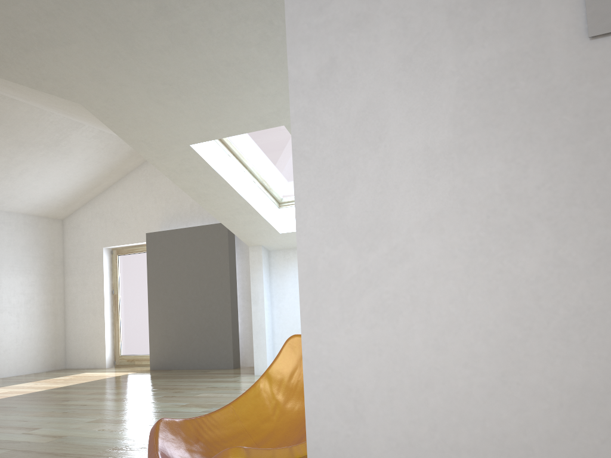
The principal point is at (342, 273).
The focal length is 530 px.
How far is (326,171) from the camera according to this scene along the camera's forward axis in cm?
74

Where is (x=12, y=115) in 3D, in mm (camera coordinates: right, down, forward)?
(-4325, -2062, 6954)

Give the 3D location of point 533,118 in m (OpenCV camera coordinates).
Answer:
(0.23, -0.18, 0.64)

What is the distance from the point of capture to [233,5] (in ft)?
11.9

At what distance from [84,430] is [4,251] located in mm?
6261

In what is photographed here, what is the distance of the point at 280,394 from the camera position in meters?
1.93

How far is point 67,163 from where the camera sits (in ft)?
27.5

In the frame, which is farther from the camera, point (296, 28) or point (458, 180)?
point (296, 28)

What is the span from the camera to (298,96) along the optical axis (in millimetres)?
762

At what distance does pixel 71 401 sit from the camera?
5550mm

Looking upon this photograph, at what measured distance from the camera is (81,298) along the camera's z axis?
9671 mm

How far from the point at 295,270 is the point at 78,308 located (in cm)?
501

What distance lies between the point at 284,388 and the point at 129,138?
4.09 metres

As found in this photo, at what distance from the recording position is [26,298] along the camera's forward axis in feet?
30.0

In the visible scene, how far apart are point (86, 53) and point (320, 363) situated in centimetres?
439

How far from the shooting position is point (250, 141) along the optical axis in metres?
5.66

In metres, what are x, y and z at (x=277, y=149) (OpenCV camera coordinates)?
(-0.71, -1.34, 5.75)

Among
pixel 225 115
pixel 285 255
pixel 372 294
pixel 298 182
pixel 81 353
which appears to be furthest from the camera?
pixel 81 353

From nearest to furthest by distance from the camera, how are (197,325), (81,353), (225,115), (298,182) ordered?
(298,182) → (225,115) → (197,325) → (81,353)

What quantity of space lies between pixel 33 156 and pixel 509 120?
8.82 metres

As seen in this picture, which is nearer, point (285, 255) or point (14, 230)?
point (285, 255)

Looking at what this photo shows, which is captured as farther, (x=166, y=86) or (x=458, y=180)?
(x=166, y=86)

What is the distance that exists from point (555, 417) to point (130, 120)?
16.6 ft
